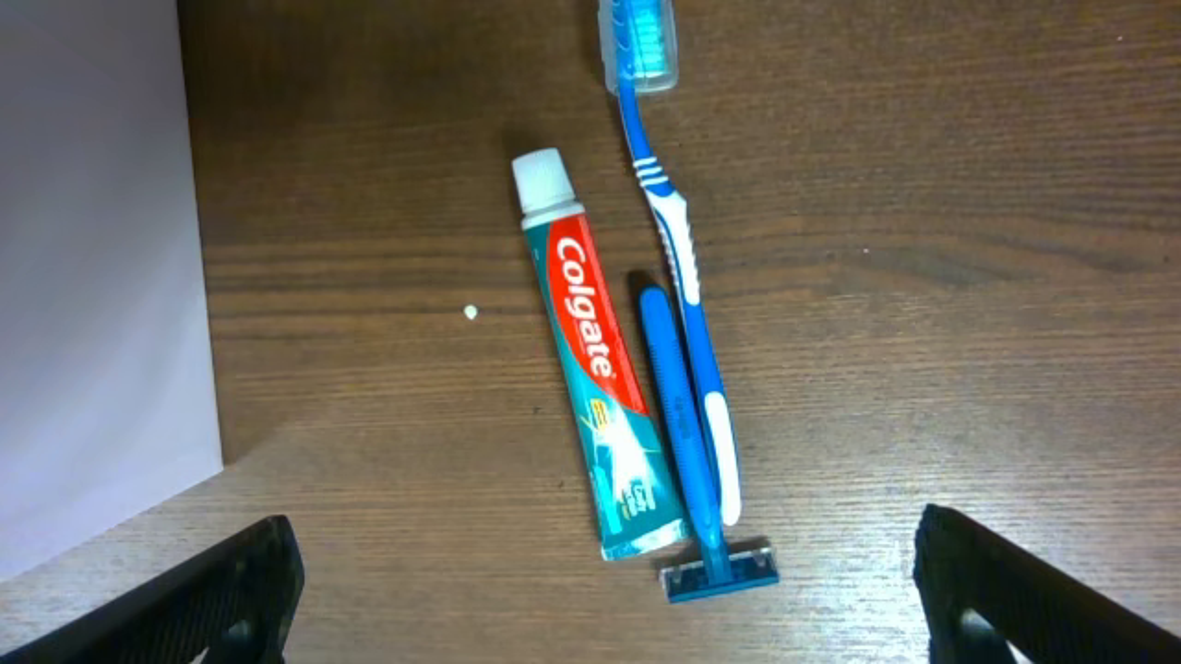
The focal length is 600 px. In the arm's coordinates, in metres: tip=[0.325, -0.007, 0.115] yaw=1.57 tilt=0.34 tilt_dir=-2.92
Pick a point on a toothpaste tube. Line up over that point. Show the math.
Toothpaste tube: pixel (637, 500)
Going straight down, the gripper lands at: (610, 401)
Offset right in the image ≈ 0.010 m
Offset up in the image ≈ -0.036 m
Image right, in the arm's axes = (cos(yaw), sin(yaw)) = (cos(1.57), sin(1.57)) = (0.001, 1.000)
Image up, in the arm's axes = (-sin(yaw), cos(yaw)) = (-1.000, 0.001)
Move = offset right × image right + offset up × image up = 0.010 × (0.001, 1.000) + (-0.036) × (-1.000, 0.001) = (0.036, 0.010) m
Goal = tip + move = (0.325, -0.007) + (0.036, 0.010) = (0.361, 0.003) m
Distance to move = √(0.036² + 0.010²) = 0.037 m
Already lined up (within 0.02 m)? 0.037 ≥ 0.02, so no
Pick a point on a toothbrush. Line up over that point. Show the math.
Toothbrush: pixel (650, 71)
Going straight down, the gripper lands at: (610, 401)
Offset right in the image ≈ 0.012 m
Offset up in the image ≈ 0.108 m
Image right, in the arm's axes = (cos(yaw), sin(yaw)) = (cos(1.57), sin(1.57)) = (0.001, 1.000)
Image up, in the arm's axes = (-sin(yaw), cos(yaw)) = (-1.000, 0.001)
Move = offset right × image right + offset up × image up = 0.012 × (0.001, 1.000) + 0.108 × (-1.000, 0.001) = (-0.108, 0.012) m
Goal = tip + move = (0.325, -0.007) + (-0.108, 0.012) = (0.217, 0.005) m
Distance to move = √((-0.108)² + 0.012²) = 0.109 m
Already lined up (within 0.02 m)? 0.109 ≥ 0.02, so no
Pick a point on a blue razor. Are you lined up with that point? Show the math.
Blue razor: pixel (724, 572)
Going straight down, the gripper lands at: (610, 401)
Offset right in the image ≈ 0.042 m
Offset up in the image ≈ -0.064 m
Image right, in the arm's axes = (cos(yaw), sin(yaw)) = (cos(1.57), sin(1.57)) = (0.001, 1.000)
Image up, in the arm's axes = (-sin(yaw), cos(yaw)) = (-1.000, 0.001)
Move = offset right × image right + offset up × image up = 0.042 × (0.001, 1.000) + (-0.064) × (-1.000, 0.001) = (0.064, 0.042) m
Goal = tip + move = (0.325, -0.007) + (0.064, 0.042) = (0.389, 0.035) m
Distance to move = √(0.064² + 0.042²) = 0.077 m
Lined up (within 0.02 m)? 0.077 ≥ 0.02, so no
